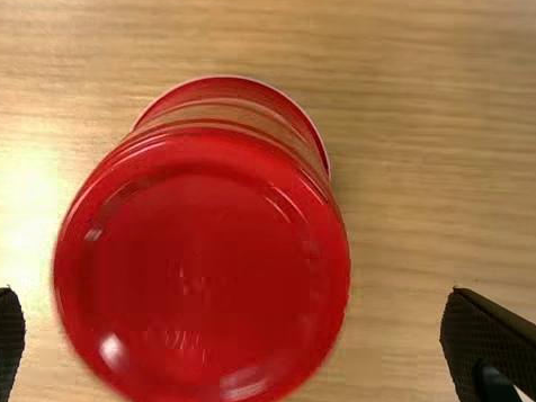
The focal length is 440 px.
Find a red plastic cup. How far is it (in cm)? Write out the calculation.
Position in the image: (201, 274)
Endpoints: (54, 286), (340, 217)
Span in pixels = √((340 − 54)² + (286 − 217)²) = 294 px
Physical span ≈ 6.2 cm
Depth = focal length × physical span / span in pixels = 440 × 6.2 / 294 = 9.3 cm
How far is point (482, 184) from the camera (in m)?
0.199
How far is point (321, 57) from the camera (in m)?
0.194
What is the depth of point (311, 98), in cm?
19.6
